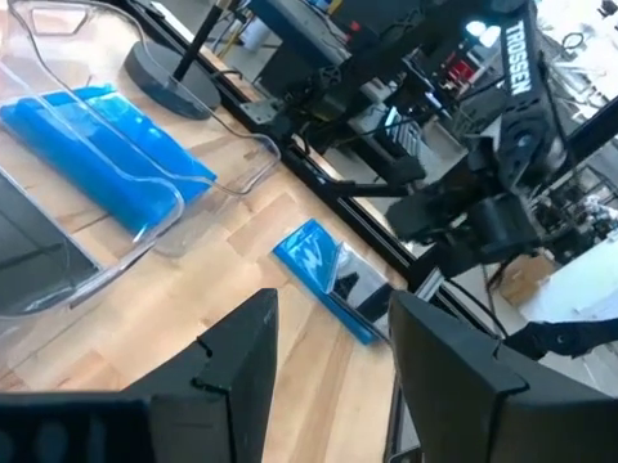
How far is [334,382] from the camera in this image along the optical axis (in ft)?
1.47

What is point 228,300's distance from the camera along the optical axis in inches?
16.77

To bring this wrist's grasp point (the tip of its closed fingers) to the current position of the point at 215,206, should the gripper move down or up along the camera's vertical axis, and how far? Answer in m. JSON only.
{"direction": "up", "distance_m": 0.051}

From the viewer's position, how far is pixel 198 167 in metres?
0.51

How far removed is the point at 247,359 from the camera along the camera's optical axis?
68 millimetres

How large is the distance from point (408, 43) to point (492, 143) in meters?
0.21

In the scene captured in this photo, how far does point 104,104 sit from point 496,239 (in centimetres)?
45.8

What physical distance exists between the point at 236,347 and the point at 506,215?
1.525 ft

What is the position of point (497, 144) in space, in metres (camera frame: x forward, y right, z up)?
(0.485, 0.217, 0.100)

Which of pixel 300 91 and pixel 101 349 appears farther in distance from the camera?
pixel 300 91

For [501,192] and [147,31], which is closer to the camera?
[501,192]

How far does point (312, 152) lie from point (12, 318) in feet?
2.05

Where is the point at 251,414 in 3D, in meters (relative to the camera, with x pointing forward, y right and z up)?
(0.073, -0.010, -0.032)

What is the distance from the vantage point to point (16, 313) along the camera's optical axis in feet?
0.90

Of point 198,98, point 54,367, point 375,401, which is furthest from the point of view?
point 198,98

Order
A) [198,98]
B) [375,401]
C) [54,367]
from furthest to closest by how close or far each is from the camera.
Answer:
1. [198,98]
2. [375,401]
3. [54,367]

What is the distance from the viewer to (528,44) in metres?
0.48

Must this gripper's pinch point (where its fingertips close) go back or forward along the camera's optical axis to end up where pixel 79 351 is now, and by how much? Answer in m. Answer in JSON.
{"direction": "forward", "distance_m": 0.179}

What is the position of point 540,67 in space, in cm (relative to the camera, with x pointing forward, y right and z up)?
(47.6, 26.1, 18.6)

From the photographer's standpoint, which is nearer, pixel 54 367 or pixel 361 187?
pixel 54 367

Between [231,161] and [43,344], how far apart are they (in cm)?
40.3

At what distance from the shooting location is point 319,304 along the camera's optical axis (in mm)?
533

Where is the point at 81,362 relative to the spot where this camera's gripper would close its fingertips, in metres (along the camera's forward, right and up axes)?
(0.175, -0.167, -0.071)

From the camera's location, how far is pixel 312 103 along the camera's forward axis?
685 millimetres

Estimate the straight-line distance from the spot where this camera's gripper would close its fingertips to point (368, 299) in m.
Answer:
0.50

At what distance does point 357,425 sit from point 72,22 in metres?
0.66

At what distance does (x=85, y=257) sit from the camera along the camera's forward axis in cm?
33.7
